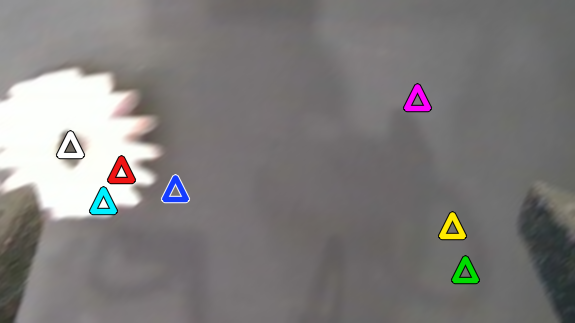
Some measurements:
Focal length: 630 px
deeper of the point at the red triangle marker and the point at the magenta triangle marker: The point at the magenta triangle marker.
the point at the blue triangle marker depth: 238 millimeters.
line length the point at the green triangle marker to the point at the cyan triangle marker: 146 millimeters.
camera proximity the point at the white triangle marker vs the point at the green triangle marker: The point at the white triangle marker.
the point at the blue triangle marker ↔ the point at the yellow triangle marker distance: 108 millimeters.
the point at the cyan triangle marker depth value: 206 millimeters.
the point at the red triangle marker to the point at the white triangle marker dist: 20 millimeters.
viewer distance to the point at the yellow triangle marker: 251 millimeters.
